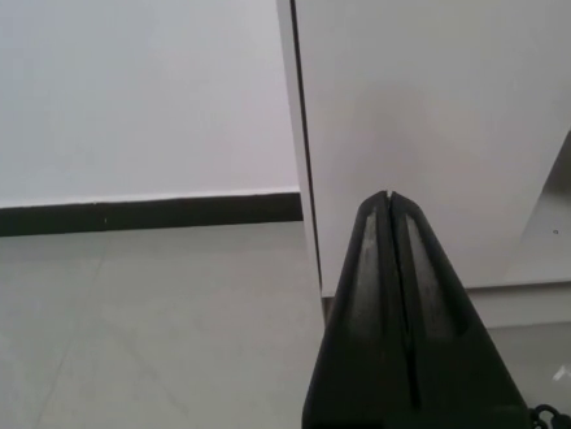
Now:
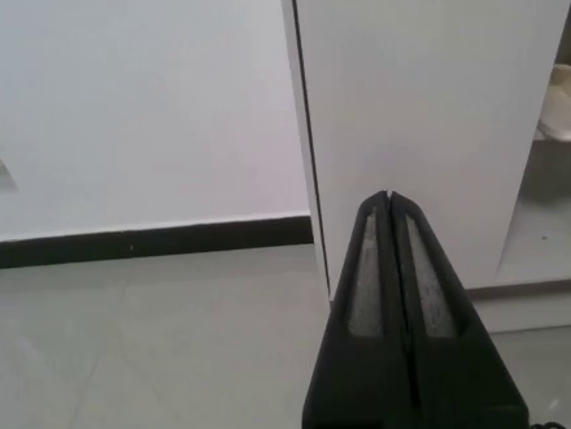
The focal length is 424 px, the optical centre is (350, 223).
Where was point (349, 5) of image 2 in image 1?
out of view
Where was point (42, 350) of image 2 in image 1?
[6, 332]
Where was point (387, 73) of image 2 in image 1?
[399, 51]
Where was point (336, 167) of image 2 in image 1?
[332, 159]
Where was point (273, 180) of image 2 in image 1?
[260, 153]
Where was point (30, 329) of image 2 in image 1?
out of view
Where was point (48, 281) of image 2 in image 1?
[13, 254]
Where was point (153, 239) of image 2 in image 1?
[128, 213]
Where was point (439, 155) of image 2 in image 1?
[454, 149]
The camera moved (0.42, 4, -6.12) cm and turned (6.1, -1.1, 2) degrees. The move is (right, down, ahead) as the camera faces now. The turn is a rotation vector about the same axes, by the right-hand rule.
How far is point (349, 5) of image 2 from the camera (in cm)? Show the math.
Same point in image 1: out of view, so can't triangulate
Depth ≈ 32.0 cm
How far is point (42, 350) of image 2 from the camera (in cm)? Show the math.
Same point in image 1: (6, 332)
Lens distortion: small
With the camera's turn undone = (6, 332) rotated by (-6.1, 1.1, -2) degrees = (12, 392)
Disparity in y = 392 - 350 = 42 px
Pixels from centre = 392 - 223 = 169 px
Depth = (focal length · move down - pixels from centre · move ahead) / disparity = (424 · 4 - 169 · (-6.12)) / 42 = (1696 - (-1034.28)) / 42 = 2730.28 / 42 = 65.0 cm
